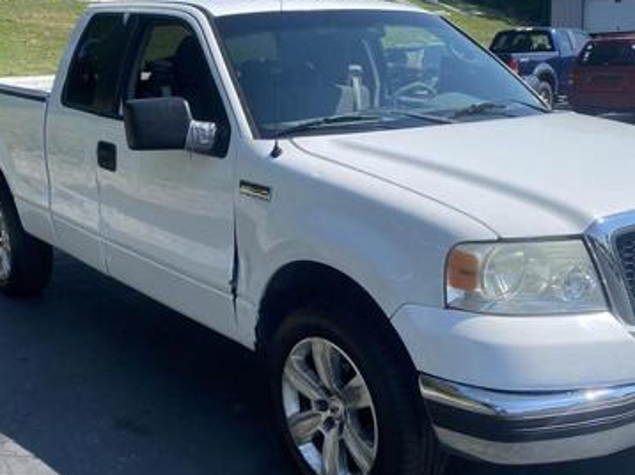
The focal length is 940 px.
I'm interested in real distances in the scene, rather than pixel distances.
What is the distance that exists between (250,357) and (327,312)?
6.80ft

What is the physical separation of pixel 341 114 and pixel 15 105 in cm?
278

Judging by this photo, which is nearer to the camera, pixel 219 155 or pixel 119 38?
pixel 219 155

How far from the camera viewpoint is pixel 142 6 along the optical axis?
16.3 feet

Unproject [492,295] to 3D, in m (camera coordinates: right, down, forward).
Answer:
(0.56, 0.19, 3.00)

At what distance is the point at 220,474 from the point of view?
4.00 m

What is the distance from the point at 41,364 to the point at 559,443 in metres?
3.34

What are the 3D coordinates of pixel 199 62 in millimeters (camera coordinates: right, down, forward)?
(-548, -808, 4374)

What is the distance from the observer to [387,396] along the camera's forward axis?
321cm

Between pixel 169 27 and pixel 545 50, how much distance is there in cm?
2018

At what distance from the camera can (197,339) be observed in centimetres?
571

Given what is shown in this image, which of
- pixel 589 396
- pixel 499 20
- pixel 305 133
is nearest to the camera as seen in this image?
pixel 589 396

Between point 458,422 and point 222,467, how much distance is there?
144 centimetres

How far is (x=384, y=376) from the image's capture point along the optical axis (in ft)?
10.6

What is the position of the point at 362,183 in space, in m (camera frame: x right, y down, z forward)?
(0.16, -0.19, 3.38)

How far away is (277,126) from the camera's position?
13.0 feet

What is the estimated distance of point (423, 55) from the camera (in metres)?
4.76

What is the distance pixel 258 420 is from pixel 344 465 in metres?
1.05

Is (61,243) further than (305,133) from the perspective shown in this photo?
Yes

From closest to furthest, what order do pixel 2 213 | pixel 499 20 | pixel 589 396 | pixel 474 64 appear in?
pixel 589 396 < pixel 474 64 < pixel 2 213 < pixel 499 20

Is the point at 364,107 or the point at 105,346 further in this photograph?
the point at 105,346

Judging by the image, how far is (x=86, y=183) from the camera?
5159 millimetres

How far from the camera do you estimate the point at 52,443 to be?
14.1ft
